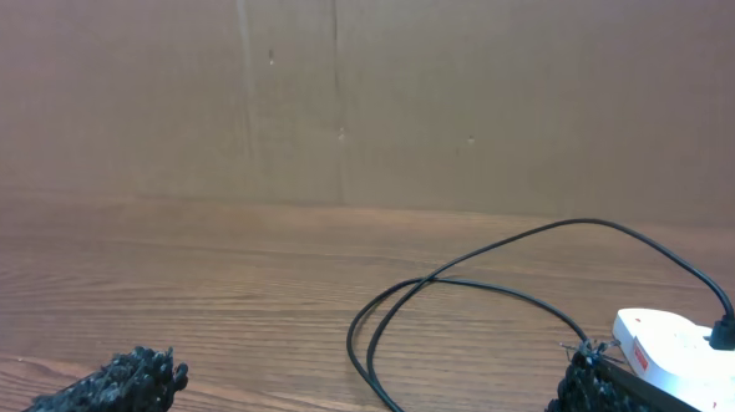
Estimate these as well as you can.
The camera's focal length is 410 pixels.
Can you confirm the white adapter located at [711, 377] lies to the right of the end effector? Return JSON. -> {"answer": true}
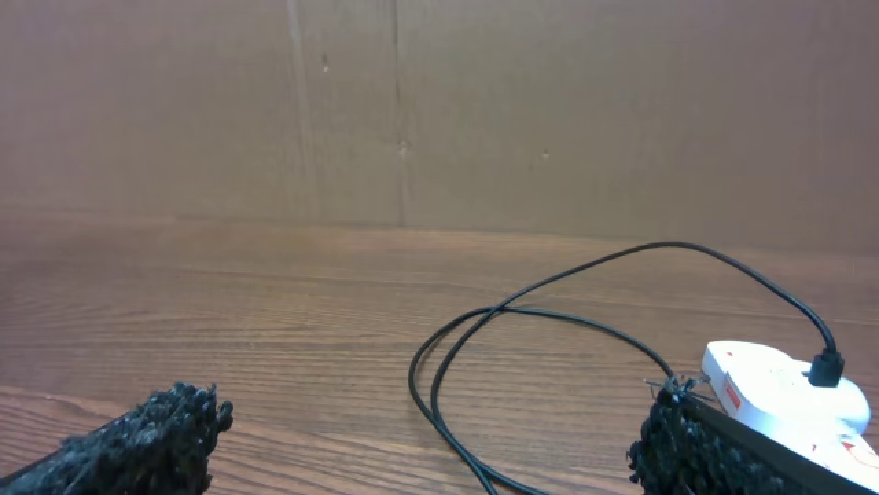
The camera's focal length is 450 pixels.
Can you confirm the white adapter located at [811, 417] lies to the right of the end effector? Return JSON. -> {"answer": true}
